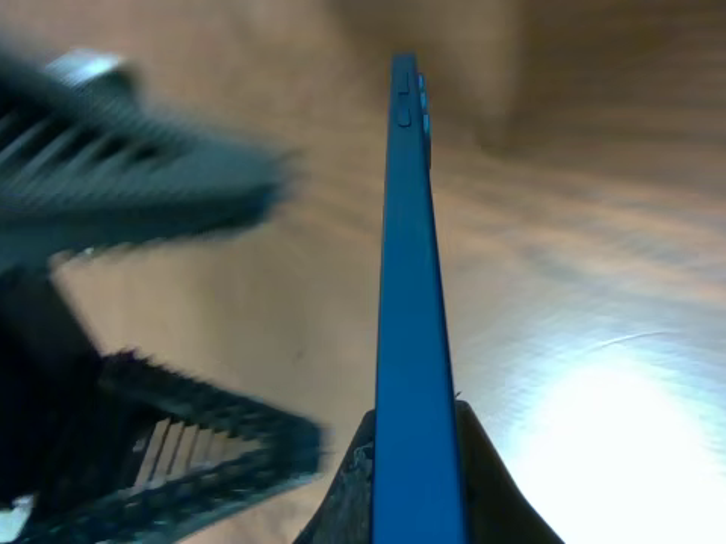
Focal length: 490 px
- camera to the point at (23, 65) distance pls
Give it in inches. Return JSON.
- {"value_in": 3.3}
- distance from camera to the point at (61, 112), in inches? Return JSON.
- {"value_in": 3.2}
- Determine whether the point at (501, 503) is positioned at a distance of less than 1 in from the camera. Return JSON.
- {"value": false}
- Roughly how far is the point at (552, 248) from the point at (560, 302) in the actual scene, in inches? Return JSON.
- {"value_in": 0.9}
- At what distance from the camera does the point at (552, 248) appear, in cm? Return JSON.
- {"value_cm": 20.6}
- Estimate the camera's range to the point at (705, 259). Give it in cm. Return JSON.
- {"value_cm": 16.9}
